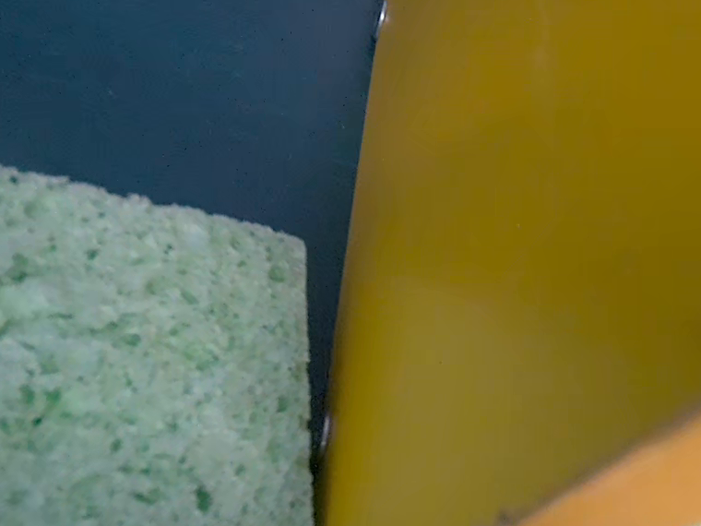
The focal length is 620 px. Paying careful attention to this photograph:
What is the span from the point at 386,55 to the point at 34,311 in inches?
4.10

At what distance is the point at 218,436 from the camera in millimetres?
99

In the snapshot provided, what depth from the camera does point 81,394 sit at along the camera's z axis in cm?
9.7

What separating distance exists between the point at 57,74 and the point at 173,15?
0.033 meters

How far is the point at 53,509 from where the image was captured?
88mm

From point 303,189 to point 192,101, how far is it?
3.0 centimetres

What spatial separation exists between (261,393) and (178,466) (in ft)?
0.053

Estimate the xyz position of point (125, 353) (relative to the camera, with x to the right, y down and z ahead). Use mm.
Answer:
(-32, 14, 102)

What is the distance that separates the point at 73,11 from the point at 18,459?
10.5 cm

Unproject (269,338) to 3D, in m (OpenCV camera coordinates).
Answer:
(-0.013, 0.013, 0.110)

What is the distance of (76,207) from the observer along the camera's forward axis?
0.111m

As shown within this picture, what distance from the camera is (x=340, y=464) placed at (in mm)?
100

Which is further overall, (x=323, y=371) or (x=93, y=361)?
(x=323, y=371)

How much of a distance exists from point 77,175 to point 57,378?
0.055 m

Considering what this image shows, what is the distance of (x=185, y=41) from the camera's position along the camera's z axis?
0.170m

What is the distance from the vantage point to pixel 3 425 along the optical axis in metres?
0.092

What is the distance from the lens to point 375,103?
0.536 ft

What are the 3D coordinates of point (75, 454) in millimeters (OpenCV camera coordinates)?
(-37, 25, 92)

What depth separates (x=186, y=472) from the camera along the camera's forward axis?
95 millimetres
